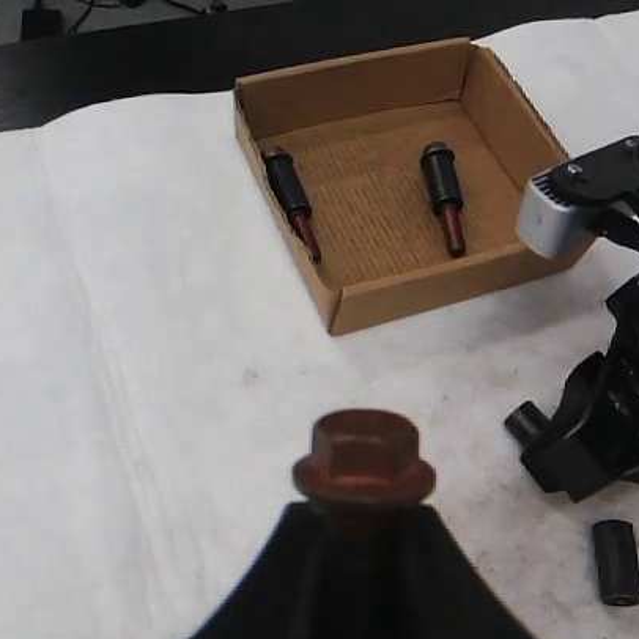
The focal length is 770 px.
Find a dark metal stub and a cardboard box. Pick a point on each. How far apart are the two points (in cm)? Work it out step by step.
Dark metal stub: pixel (620, 589), depth ≈ 32.7 cm
Cardboard box: pixel (354, 118), depth ≈ 47.9 cm
Gap in the image plane ≈ 26.5 cm
Depth gap = 47.9 - 32.7 = 15.2 cm
Total distance = √(gap in the image plane² + depth gap²) = √(26.5² + 15.2²) = 30.5 cm
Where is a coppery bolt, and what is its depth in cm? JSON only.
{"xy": [365, 460], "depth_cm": 10.5}
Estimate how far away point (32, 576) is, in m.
0.313
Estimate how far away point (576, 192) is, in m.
0.274
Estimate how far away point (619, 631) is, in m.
0.332
